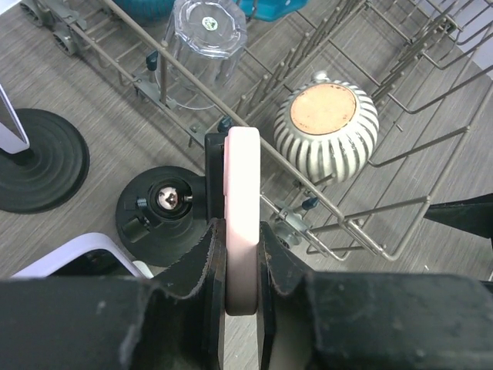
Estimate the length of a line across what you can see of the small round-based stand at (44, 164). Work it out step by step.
Actual size ≈ 10.5 cm
Endpoints: (44, 111), (44, 210)
Size in the image = 210 − 111 = 99 px
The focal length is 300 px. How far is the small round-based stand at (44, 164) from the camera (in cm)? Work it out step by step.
Depth = focal length × actual size / size in the image = 300 × 10.5 / 99 = 31.8 cm
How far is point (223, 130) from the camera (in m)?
0.254
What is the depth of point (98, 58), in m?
0.352
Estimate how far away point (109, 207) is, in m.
0.329
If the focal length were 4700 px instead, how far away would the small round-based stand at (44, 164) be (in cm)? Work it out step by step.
Depth = focal length × actual size / size in the image = 4700 × 10.5 / 99 = 498.5 cm
